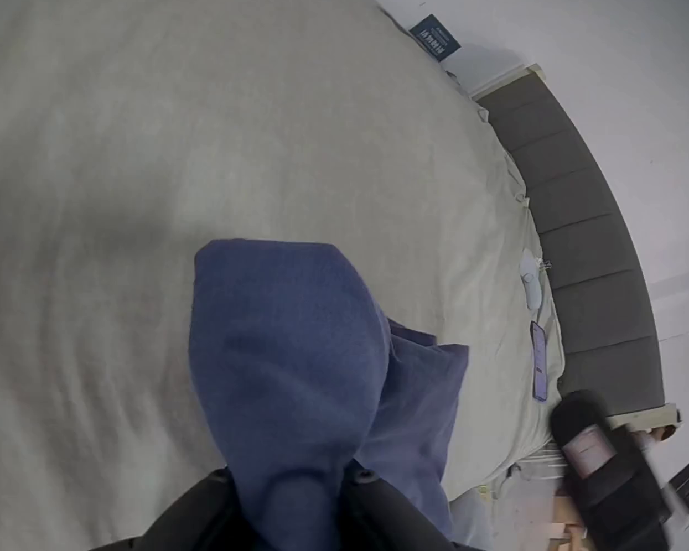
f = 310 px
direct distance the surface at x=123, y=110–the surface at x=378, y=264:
215 millimeters
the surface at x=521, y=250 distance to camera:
635 millimeters
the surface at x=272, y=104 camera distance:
225 millimeters
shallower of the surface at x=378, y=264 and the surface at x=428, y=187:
the surface at x=378, y=264
